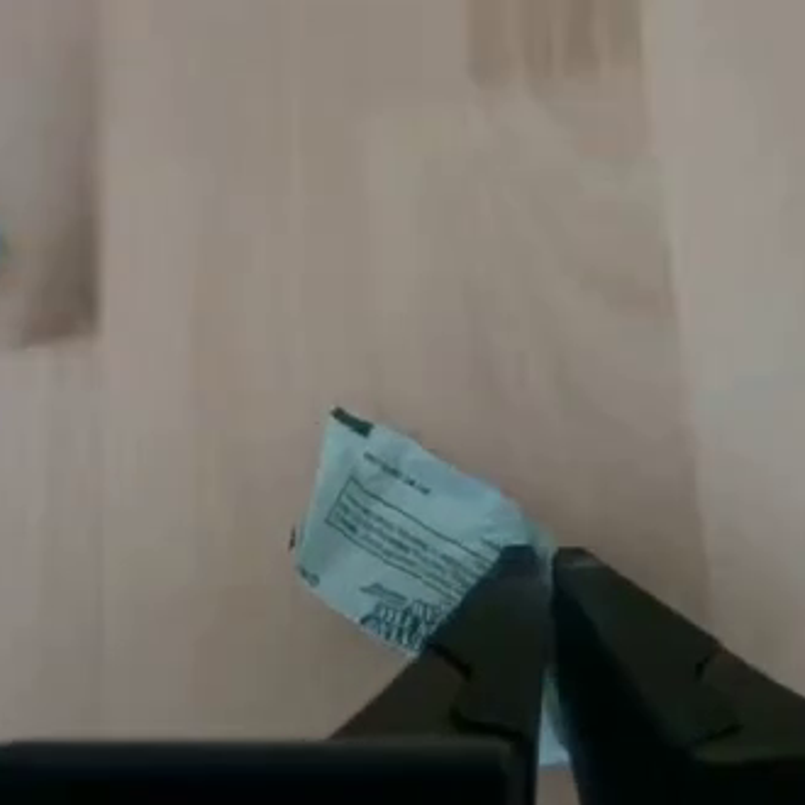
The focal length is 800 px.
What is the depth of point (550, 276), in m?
0.127
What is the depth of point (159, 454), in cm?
14.0
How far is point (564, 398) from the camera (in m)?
0.123
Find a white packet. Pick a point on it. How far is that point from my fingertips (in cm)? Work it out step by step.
Where the fingertips would meet: at (546, 580), depth ~ 10.9 cm
White packet: at (396, 540), depth ~ 11.8 cm
Forward = object depth - fingertip depth = 11.8 - 10.9 = 0.9 cm
Right of the fingertips ~ -2.1 cm
Down from the fingertips ~ -0.4 cm
Distance = sqrt(forward**2 + right**2 + down**2) = sqrt(0.9**2 + (-2.1)**2 + (-0.4)**2) = 2.3 cm
